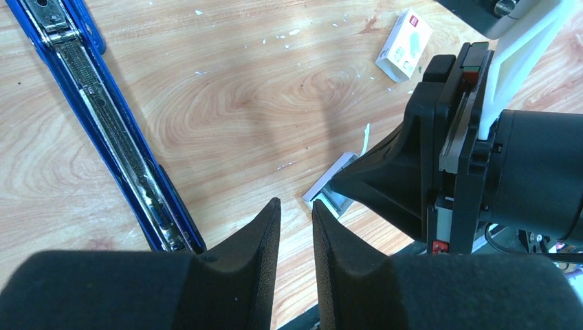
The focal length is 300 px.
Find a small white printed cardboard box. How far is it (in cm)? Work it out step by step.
Pixel: (412, 31)
Opposite edges: (388, 38), (420, 54)
Size in pixels = sqrt((420 - 388)**2 + (54 - 38)**2) = 36 px
Actual size ~ 3.2 cm
Distance from the camera = focal length * actual size / size in pixels = 300 * 3.2 / 36 = 26.7 cm
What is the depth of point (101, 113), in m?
0.154
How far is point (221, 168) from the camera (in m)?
0.207
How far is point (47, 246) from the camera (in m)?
0.167
